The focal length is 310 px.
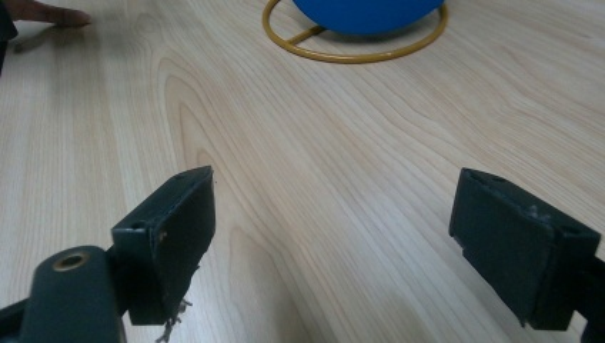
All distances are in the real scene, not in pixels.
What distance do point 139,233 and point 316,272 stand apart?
0.088 m

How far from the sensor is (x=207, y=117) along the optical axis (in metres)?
0.202

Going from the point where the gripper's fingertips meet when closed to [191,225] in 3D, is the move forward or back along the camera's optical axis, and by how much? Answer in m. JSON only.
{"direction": "back", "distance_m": 0.033}

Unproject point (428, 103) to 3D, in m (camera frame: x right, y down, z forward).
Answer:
(0.080, -0.043, 0.195)

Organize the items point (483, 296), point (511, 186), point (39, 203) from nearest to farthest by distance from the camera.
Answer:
point (511, 186) → point (483, 296) → point (39, 203)

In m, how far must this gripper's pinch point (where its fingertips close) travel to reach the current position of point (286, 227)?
0.044

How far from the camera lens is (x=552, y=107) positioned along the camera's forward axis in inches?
7.28

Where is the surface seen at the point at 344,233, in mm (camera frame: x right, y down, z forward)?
(20, 29, 144)

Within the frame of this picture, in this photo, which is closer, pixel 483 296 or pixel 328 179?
pixel 483 296

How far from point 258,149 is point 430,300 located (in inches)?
4.56

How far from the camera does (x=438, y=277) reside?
0.422 feet

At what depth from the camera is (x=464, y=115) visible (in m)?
0.186

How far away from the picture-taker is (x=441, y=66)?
218mm

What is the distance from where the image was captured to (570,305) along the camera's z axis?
0.065 metres

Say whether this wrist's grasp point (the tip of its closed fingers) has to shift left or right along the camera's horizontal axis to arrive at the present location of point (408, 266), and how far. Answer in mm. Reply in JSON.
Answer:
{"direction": "right", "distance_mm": 37}

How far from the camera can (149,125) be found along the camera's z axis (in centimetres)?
20.2

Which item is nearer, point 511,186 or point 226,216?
point 511,186

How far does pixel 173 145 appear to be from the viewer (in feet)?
0.621

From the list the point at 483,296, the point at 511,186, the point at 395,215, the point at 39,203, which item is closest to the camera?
the point at 511,186

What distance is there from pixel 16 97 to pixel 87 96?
2.27 inches

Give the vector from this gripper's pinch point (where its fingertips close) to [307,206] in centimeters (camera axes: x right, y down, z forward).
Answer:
(-0.6, 1.1, 4.3)

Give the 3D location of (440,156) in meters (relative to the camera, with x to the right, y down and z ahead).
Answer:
(0.075, -0.008, 0.168)

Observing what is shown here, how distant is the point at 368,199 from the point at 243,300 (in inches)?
2.95

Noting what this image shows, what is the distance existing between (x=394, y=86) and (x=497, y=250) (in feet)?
0.501

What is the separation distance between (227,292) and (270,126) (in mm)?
101

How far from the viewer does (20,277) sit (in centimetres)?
14.2

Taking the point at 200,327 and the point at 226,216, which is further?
the point at 226,216
